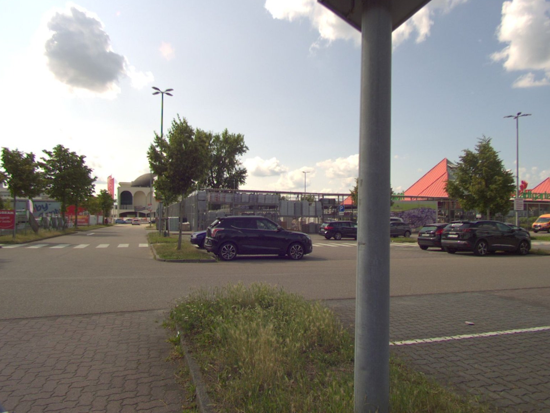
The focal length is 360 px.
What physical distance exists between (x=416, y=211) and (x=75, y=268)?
1768 inches

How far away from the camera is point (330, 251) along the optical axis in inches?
740

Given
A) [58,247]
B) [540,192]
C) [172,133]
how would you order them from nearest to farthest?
[172,133], [58,247], [540,192]

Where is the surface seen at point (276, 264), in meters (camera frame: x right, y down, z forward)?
(0.03, 1.92, 12.20)

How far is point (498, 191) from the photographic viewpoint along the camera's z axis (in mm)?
19568

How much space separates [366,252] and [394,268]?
7.57 metres

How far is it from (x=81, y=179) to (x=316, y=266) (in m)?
29.1

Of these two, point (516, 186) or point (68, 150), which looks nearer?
point (516, 186)

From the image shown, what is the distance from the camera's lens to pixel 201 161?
15457 mm

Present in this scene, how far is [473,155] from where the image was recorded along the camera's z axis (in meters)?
20.9

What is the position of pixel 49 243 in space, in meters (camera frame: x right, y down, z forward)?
(-13.32, 2.12, 20.46)

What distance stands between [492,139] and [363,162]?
22154mm

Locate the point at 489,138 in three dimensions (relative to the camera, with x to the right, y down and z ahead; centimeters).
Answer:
(1217, -374, 2110)

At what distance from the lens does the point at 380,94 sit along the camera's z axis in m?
2.36

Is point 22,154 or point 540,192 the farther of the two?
point 540,192

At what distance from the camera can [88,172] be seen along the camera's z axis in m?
32.9

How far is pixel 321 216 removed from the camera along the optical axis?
4332 centimetres

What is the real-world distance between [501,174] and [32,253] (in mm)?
23255

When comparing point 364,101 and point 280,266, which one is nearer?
point 364,101

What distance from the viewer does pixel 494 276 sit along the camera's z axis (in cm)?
1024

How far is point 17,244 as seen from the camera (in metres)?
18.0

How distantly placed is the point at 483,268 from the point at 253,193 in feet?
98.5

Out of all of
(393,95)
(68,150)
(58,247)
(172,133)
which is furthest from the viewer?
(68,150)
